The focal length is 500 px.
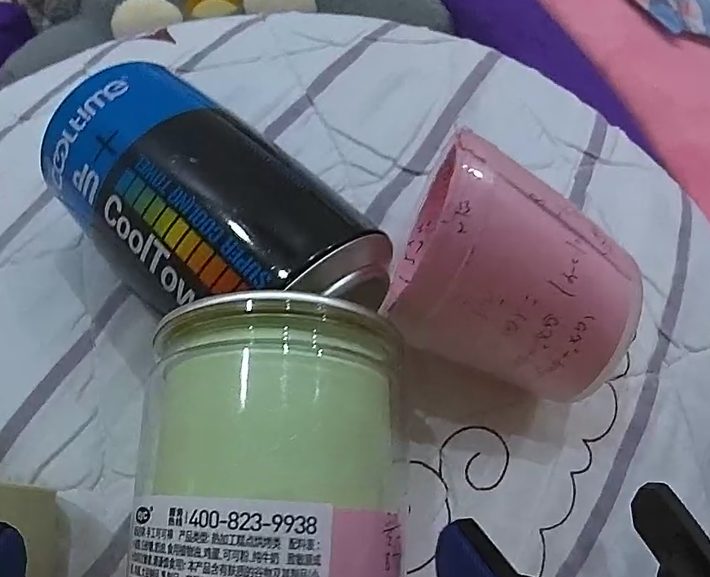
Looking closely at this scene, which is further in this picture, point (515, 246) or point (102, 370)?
point (102, 370)

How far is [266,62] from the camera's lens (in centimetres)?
23.6

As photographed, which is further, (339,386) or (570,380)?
(570,380)

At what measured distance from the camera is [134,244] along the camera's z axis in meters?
0.124

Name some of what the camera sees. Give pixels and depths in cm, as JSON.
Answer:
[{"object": "jar", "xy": [263, 564], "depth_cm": 7.8}]

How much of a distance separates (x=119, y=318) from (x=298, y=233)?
0.285 ft

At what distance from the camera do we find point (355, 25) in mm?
259

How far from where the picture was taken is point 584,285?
0.123m

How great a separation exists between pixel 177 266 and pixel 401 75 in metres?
0.170

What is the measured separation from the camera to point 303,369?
99 mm

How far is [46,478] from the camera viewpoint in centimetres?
13.2

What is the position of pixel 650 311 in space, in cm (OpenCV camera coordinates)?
(12.6, 0.3, 18.5)

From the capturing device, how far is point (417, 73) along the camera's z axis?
0.236 meters

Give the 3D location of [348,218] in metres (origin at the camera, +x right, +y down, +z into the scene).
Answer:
(-0.001, -0.017, 0.123)

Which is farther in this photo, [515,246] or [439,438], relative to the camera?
[439,438]

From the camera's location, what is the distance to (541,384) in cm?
13.9

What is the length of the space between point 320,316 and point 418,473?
7.1cm

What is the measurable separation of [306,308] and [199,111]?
0.073m
